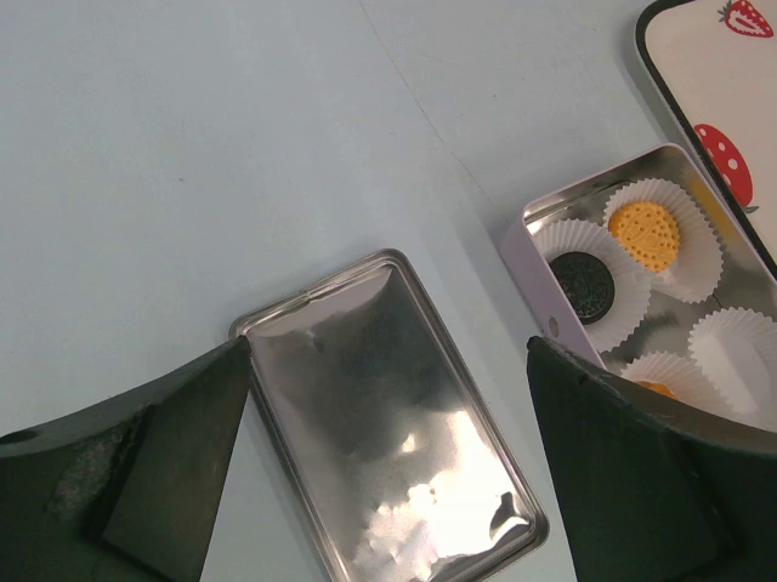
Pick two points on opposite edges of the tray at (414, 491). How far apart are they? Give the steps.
Actual span ≈ 11.9 cm
Edge pixels: (293, 481), (478, 392)
Span in pixels = √((478 − 293)² + (481 − 392)²) = 205 px
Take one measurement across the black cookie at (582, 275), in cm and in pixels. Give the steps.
Actual span ≈ 4.4 cm
Edge pixels: (570, 252), (605, 315)
Span in pixels = √((605 − 570)² + (315 − 252)²) = 72 px
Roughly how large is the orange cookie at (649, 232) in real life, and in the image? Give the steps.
Actual span ≈ 4.9 cm
Edge pixels: (622, 206), (676, 259)
Span in pixels = √((676 − 622)² + (259 − 206)²) = 76 px
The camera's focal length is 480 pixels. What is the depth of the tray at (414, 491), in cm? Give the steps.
Distance = focal length × actual span / span in pixels = 480 × 11.9 / 205 = 27.9 cm
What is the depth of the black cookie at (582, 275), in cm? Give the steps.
Distance = focal length × actual span / span in pixels = 480 × 4.4 / 72 = 29.3 cm
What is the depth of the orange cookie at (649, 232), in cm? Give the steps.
Distance = focal length × actual span / span in pixels = 480 × 4.9 / 76 = 30.9 cm
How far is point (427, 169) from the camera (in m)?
0.324
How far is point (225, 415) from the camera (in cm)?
12.8
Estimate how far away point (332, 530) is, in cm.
26.1
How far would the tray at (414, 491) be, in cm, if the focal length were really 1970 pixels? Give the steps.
Distance = focal length × actual span / span in pixels = 1970 × 11.9 / 205 = 114.4 cm
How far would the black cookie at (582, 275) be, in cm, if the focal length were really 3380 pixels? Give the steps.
Distance = focal length × actual span / span in pixels = 3380 × 4.4 / 72 = 206.6 cm
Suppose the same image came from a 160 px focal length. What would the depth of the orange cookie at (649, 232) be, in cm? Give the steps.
Distance = focal length × actual span / span in pixels = 160 × 4.9 / 76 = 10.3 cm
